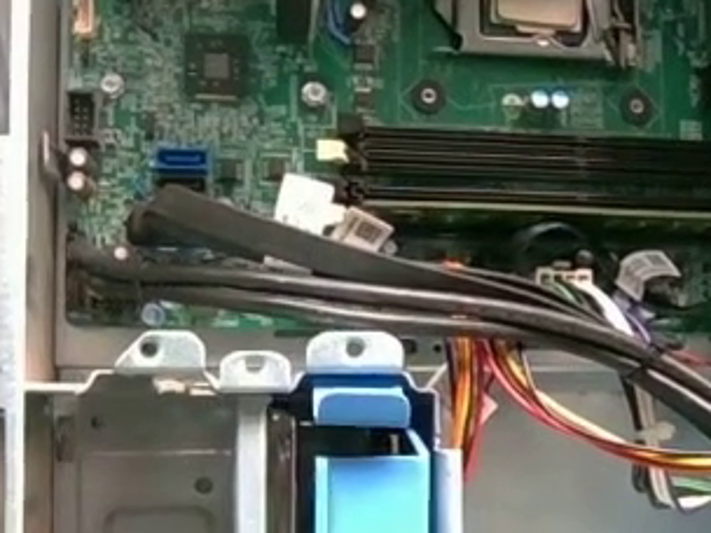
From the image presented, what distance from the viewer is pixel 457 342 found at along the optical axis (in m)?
0.255

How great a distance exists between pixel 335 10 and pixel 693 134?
133mm

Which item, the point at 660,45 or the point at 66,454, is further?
the point at 660,45

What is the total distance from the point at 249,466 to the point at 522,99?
0.660 ft

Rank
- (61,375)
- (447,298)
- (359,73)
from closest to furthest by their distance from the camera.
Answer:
(447,298) < (61,375) < (359,73)

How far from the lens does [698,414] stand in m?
0.249

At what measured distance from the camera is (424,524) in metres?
0.163

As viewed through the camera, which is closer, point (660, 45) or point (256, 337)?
point (256, 337)

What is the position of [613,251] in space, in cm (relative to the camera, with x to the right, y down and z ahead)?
(8.6, -0.5, 30.6)

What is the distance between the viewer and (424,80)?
0.321 m

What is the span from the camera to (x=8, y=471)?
0.146m

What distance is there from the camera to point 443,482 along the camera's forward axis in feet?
0.566

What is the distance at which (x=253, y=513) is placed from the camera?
0.533 ft

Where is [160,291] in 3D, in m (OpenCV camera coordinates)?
(-0.053, 0.007, 0.251)

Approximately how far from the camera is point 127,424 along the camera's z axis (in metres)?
0.309

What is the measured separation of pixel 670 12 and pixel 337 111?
126 mm

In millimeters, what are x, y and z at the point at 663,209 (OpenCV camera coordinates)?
(101, -18, 305)

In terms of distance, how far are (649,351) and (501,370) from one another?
0.136 ft

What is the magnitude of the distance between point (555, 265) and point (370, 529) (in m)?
0.155

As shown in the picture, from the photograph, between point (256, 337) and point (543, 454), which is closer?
point (256, 337)

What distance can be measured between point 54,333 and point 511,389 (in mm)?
146

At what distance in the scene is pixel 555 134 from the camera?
0.320 metres

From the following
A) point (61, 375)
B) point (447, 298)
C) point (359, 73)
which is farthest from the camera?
point (359, 73)
